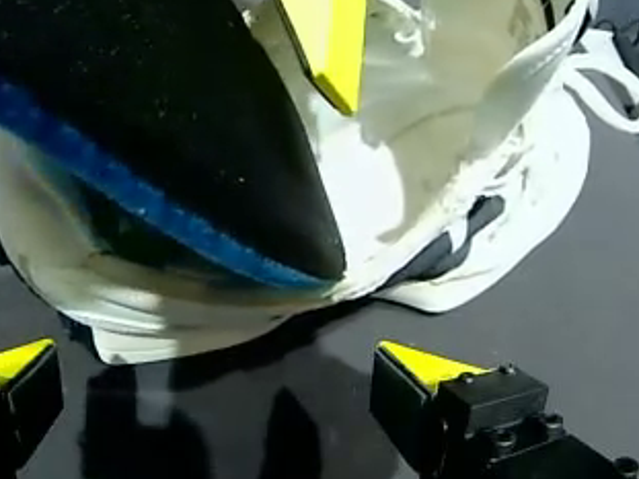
The spot at (533, 5) or the spot at (574, 181): which one is nearer the camera? -> spot at (533, 5)
depth from camera for the spot at (481, 13)
Give it in cm. Digits only. -> 12.6
Estimate the extra distance from the camera to the spot at (553, 309) compared with the spot at (227, 362). Give it in cm. Digits only. -> 5.1
What distance separates the spot at (553, 309) from the spot at (387, 60) in cm? Digits only. -> 17.9
what depth is the spot at (387, 60) at
Give it in cm. Digits only. -> 15.3
Distance of the spot at (105, 477) from the lens in cm? Digits only. -> 15.0
Judging from the image, how far is the spot at (227, 362) from the spot at (533, 5) in cm? Digits only. -> 17.9
